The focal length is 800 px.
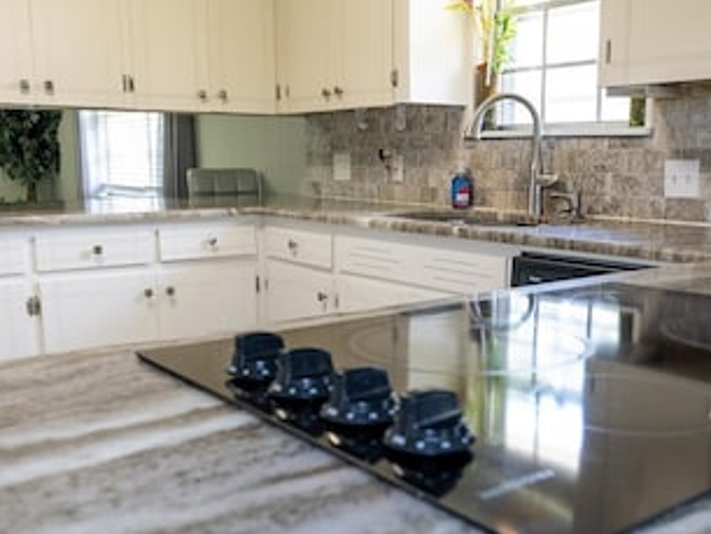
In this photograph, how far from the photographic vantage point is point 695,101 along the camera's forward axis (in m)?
2.43

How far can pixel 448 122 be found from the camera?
3.43m

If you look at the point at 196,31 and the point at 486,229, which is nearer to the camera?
the point at 486,229

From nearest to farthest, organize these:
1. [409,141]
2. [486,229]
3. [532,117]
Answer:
[486,229], [532,117], [409,141]

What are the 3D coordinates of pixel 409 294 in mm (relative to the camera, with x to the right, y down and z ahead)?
(189, 99, 2758)

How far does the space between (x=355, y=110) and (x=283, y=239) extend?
0.86m

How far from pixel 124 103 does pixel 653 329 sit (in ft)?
10.3

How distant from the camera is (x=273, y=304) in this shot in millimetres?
3500

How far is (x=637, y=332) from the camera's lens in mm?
923

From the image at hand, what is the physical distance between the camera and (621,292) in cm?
121

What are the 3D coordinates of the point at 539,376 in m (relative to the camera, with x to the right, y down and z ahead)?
(0.17, 0.10, 0.73)

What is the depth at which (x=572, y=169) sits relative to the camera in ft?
9.40

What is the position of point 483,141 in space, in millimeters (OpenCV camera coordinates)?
(524, -506, 3247)

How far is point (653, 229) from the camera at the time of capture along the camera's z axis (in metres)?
2.36

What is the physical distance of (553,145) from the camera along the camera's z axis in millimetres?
2951

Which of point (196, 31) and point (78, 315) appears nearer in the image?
point (78, 315)

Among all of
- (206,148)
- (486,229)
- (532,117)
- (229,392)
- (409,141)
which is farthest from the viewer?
(206,148)

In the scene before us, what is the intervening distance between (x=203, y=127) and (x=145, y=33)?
1438 millimetres

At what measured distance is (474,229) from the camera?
2394 millimetres

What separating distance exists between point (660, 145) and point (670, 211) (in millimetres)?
214

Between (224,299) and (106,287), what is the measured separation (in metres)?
0.50

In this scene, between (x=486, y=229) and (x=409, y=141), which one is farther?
(x=409, y=141)

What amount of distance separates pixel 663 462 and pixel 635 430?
66mm
